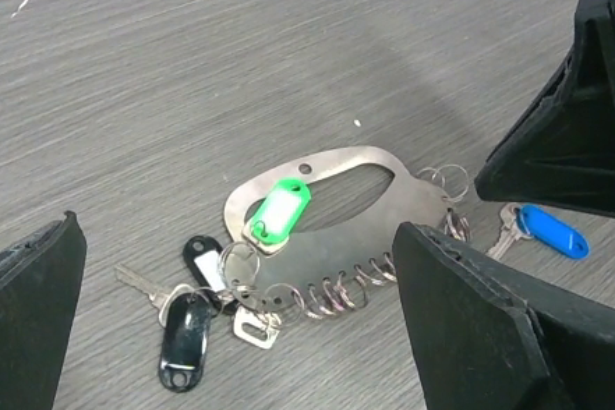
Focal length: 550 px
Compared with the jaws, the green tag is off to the right.
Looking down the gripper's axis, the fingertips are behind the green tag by 10.2 centimetres.
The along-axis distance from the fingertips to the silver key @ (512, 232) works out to 10.8 centimetres.
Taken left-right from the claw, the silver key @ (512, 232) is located 16.7 centimetres right.
